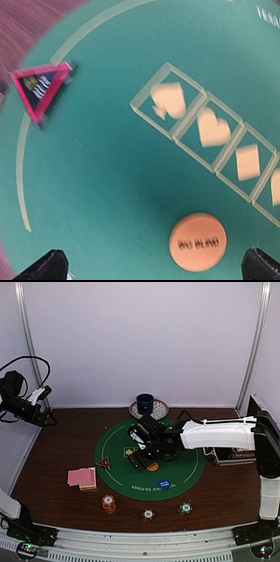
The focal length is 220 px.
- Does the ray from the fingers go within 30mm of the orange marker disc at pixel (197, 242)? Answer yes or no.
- no
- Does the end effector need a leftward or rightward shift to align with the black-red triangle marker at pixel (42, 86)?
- left
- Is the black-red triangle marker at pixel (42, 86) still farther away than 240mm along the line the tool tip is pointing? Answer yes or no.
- no
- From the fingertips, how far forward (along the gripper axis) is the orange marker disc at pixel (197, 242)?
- 60mm
